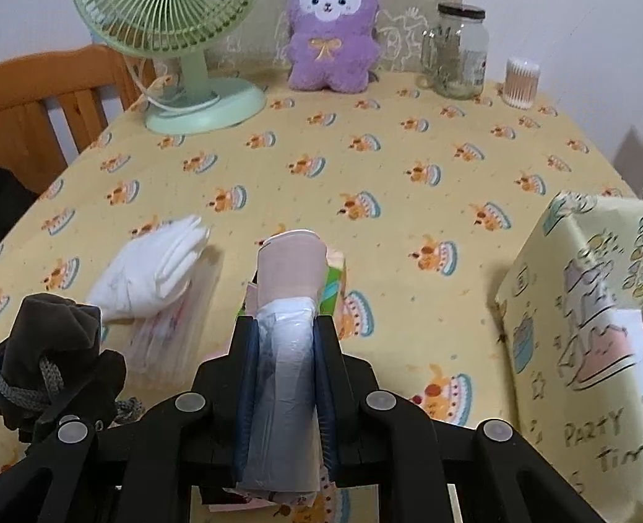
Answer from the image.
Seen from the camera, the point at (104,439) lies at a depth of 6.6 cm.
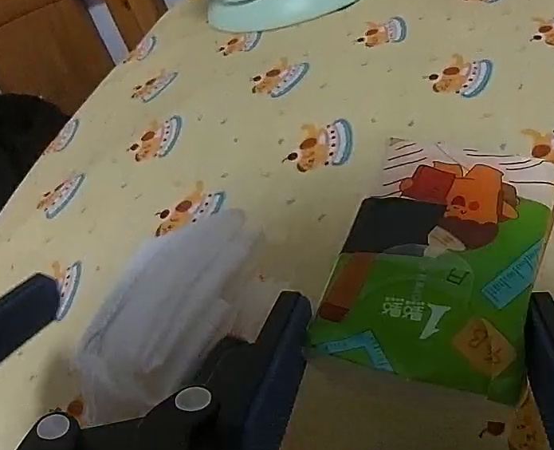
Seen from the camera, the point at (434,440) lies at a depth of 13.7 cm.
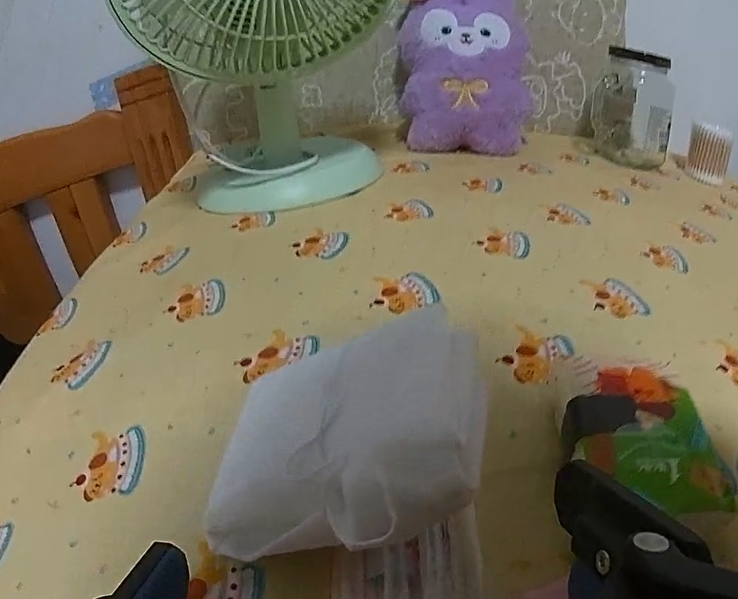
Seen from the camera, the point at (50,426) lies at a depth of 18.3 cm.
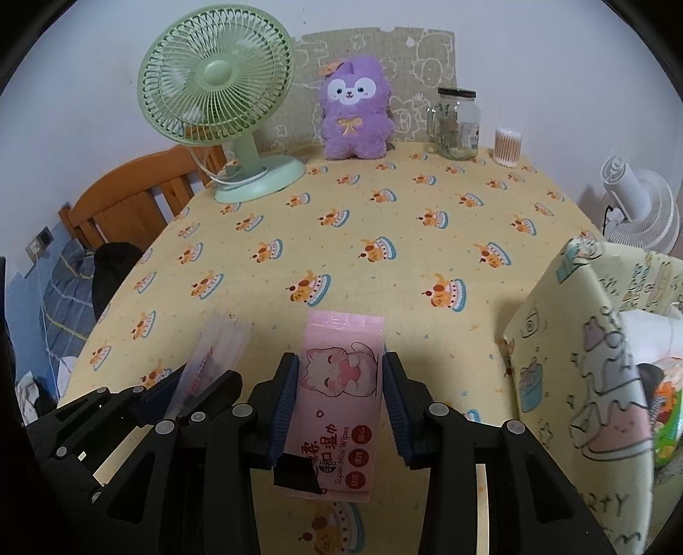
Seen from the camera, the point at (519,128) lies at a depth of 40.8 cm.
